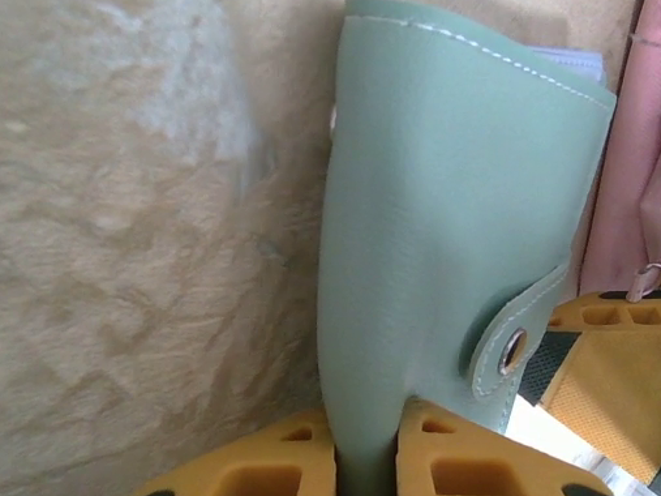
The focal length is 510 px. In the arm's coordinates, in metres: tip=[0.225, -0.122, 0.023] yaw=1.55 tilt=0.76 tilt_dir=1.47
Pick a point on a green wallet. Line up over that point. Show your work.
Green wallet: at (454, 218)
Where the gripper would land: (321, 391)
Error right in the picture ≈ 0.009 m
Error up in the picture ≈ 0.043 m
Picture right, in the arm's axes = (cos(yaw), sin(yaw)) = (cos(1.55), sin(1.55)) = (0.021, 1.000)
Picture up, in the arm's axes = (-sin(yaw), cos(yaw)) = (-1.000, 0.021)
Move = error right × picture right + error up × picture up = 0.009 × (0.021, 1.000) + 0.043 × (-1.000, 0.021) = (-0.043, 0.010) m
New position = tip + move = (0.225, -0.122) + (-0.043, 0.010) = (0.182, -0.112) m
Length of the move = √((-0.043)² + 0.010²) = 0.044 m
Lined up before the move (within 0.02 m)? 0.044 ≥ 0.02, so no
